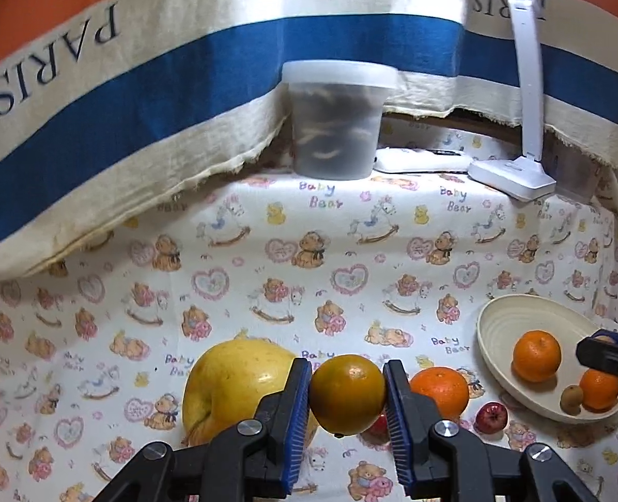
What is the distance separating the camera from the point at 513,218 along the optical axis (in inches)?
11.62

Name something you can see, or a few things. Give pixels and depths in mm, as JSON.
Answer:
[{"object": "yellow apple", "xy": [236, 385], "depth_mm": 150}]

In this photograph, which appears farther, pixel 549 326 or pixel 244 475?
pixel 549 326

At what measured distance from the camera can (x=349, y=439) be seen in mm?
199

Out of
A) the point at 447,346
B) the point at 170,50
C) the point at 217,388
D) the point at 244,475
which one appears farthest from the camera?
the point at 447,346

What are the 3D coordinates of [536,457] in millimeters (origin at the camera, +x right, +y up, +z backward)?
(56, -50, -51)

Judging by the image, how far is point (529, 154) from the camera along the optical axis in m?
0.330

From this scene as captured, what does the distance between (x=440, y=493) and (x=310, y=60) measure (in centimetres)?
27.6

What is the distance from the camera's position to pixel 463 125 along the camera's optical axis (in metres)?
0.373

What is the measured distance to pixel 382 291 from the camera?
30.9cm

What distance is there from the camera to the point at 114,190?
203 millimetres

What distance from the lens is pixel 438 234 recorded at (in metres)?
0.291

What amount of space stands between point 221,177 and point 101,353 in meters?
0.214

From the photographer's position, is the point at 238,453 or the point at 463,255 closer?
the point at 238,453

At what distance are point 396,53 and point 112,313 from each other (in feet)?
1.255

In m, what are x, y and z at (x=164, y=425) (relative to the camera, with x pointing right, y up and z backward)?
(-0.118, -0.131, -0.202)

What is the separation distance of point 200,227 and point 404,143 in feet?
0.861

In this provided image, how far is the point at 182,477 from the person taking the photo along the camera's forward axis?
0.199 feet
